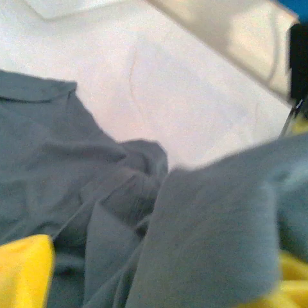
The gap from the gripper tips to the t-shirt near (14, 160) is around 10.3 inches.
